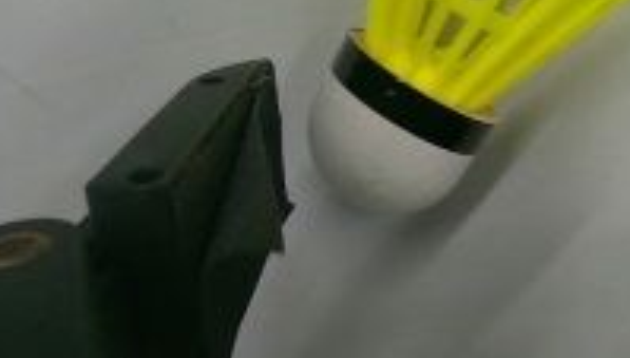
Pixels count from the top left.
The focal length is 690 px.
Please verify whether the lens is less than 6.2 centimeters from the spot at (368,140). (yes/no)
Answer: No.
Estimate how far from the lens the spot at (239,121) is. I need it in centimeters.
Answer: That's 8.9 centimeters.
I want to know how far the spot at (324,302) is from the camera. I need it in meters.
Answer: About 0.125 meters from the camera.
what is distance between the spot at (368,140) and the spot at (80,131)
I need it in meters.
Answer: About 0.056 meters apart.
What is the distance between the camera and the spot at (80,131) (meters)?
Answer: Depth: 0.128 meters.
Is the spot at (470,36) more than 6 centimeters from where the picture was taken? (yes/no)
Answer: Yes.
